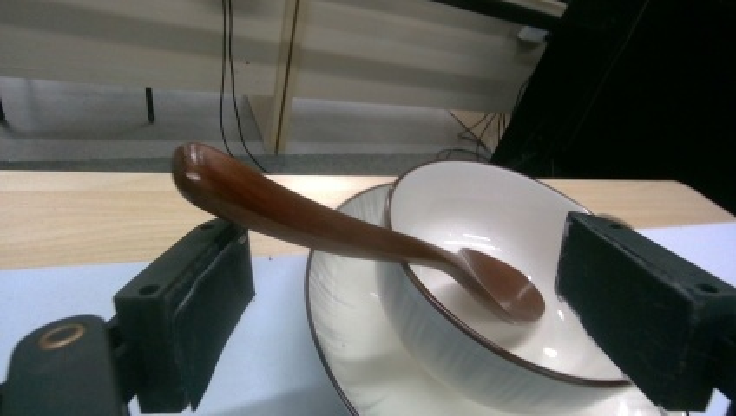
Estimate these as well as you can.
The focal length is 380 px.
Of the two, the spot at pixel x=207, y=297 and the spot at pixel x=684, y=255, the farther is the spot at pixel x=684, y=255.
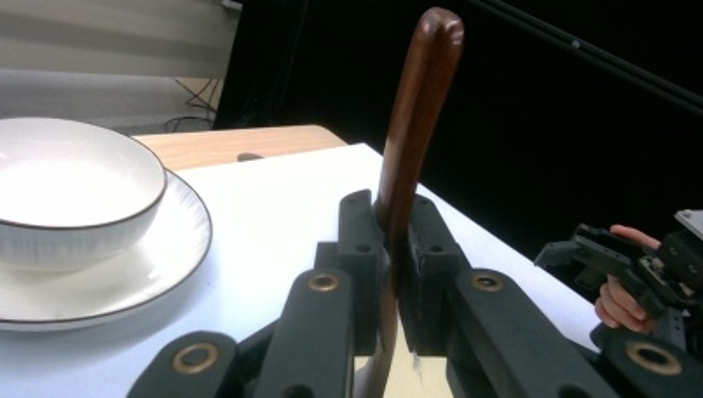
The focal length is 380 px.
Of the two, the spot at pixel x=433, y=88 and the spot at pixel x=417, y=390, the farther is the spot at pixel x=417, y=390.
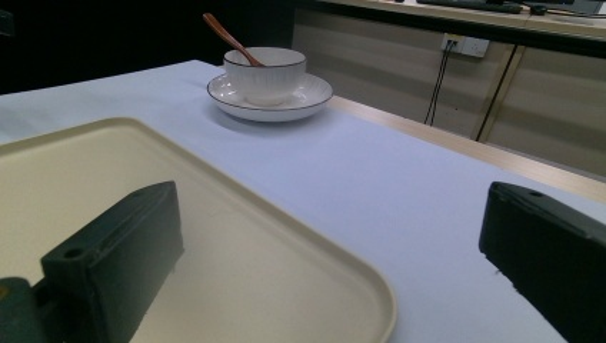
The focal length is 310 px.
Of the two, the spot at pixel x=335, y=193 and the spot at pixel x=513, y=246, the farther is the spot at pixel x=335, y=193.
